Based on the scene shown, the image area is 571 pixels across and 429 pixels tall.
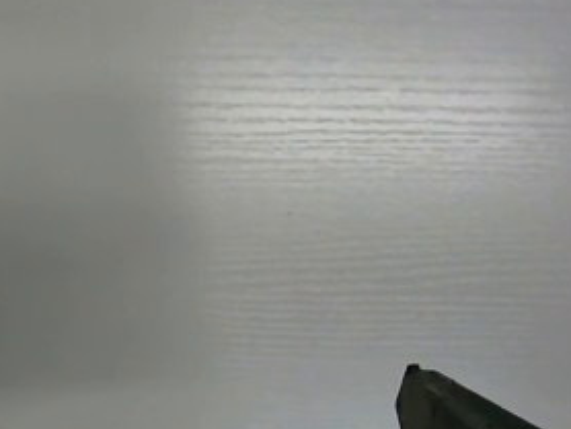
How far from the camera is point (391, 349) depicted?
0.294 m

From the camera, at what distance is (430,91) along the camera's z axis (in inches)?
11.03

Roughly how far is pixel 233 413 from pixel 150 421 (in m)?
0.030

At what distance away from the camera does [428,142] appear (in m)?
0.283

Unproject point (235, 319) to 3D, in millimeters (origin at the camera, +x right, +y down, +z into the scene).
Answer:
(-18, 37, 278)

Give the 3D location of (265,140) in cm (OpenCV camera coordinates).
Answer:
(-0.7, -2.4, 26.9)

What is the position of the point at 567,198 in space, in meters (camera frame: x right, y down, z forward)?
(0.100, -0.005, 0.300)

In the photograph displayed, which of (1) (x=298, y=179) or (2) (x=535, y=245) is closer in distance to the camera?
(1) (x=298, y=179)

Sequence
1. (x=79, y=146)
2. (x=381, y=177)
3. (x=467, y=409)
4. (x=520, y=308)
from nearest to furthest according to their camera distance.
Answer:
1. (x=467, y=409)
2. (x=79, y=146)
3. (x=381, y=177)
4. (x=520, y=308)

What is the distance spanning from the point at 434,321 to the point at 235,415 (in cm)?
8.0

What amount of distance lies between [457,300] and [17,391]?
0.159 meters

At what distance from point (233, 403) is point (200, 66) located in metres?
0.117

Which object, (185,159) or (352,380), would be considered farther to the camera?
(352,380)

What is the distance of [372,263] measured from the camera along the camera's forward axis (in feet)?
0.939

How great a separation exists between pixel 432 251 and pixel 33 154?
0.462ft

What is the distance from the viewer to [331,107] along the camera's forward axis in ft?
0.895

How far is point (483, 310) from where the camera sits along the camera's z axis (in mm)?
300

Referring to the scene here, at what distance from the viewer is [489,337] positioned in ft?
0.993

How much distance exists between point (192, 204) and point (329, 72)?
0.062 metres

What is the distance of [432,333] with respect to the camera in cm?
29.7

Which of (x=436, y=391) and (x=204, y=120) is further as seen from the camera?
(x=204, y=120)

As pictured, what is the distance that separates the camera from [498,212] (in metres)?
0.295

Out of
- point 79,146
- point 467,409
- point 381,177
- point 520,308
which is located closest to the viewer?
point 467,409
